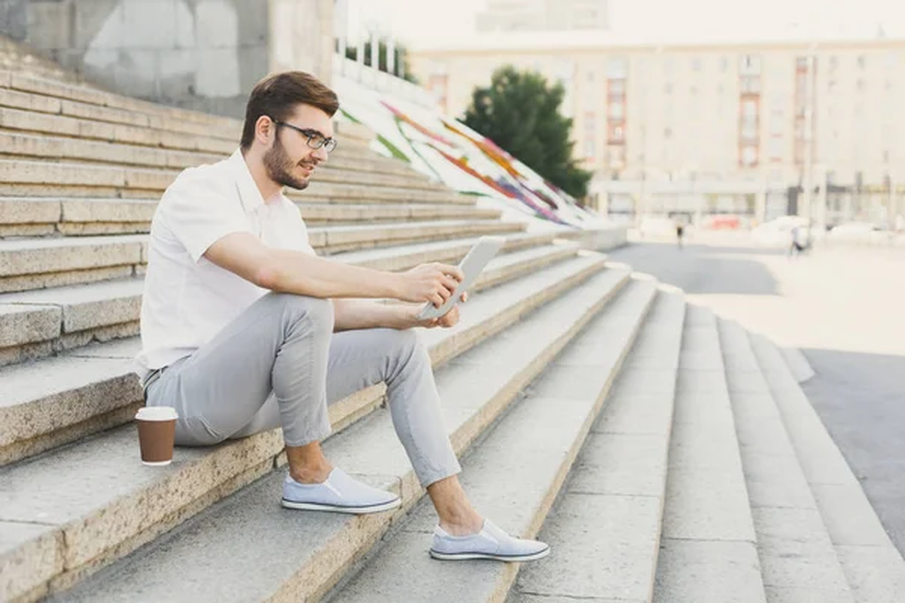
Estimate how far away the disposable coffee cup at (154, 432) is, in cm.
281.4
